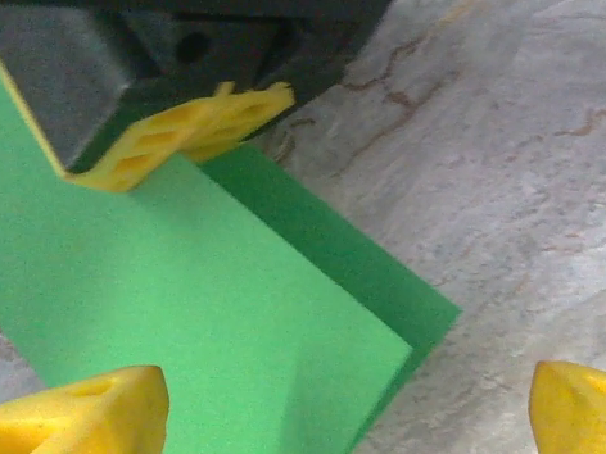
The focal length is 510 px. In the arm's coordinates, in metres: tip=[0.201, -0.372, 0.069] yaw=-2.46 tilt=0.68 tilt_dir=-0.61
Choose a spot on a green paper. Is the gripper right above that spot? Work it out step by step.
Green paper: pixel (385, 286)
Where the gripper would land: (385, 363)
Offset right in the image ~ 0.001 m
Offset up in the image ~ 0.022 m
Image right, in the arm's axes = (cos(yaw), sin(yaw)) = (cos(-2.46), sin(-2.46)) = (-0.777, -0.630)
Image up, in the arm's axes = (-sin(yaw), cos(yaw)) = (0.630, -0.777)
Move = offset right * image right + offset up * image up = 0.001 * (-0.777, -0.630) + 0.022 * (0.630, -0.777) = (0.013, -0.018) m
Goal = tip + move = (0.201, -0.372) + (0.013, -0.018) = (0.214, -0.390) m
Distance to move = sqrt(0.013**2 + (-0.018)**2) = 0.022 m
Lined up (within 0.02 m)? 0.022 >= 0.02, so no
